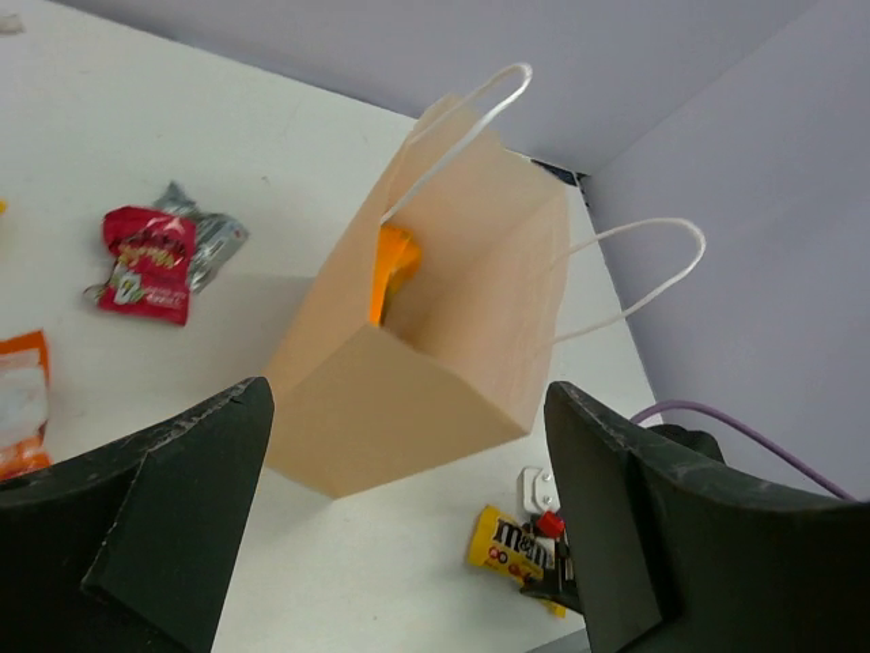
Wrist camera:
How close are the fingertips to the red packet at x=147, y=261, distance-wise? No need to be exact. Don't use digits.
Forty centimetres
